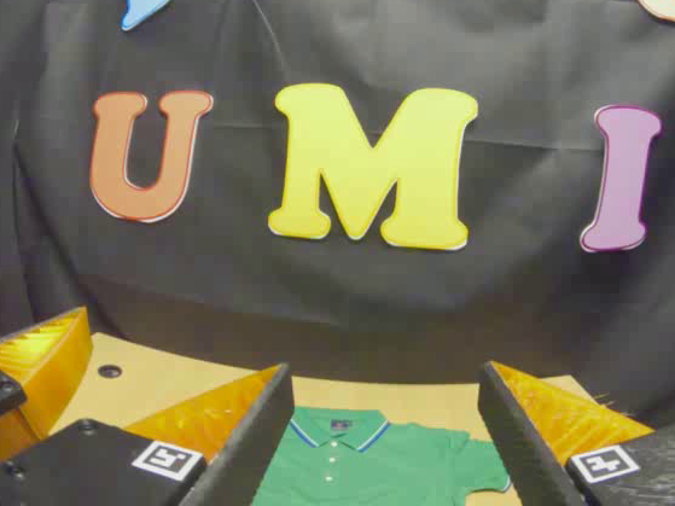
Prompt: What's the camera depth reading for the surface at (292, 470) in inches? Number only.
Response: 19.5

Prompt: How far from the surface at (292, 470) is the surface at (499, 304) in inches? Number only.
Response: 18.9

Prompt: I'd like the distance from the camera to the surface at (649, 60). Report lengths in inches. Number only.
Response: 19.4

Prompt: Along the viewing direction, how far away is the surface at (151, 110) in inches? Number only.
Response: 25.9

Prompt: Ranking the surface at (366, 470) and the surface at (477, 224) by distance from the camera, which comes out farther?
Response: surface at (477, 224)

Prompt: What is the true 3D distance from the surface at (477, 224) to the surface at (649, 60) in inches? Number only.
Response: 21.6

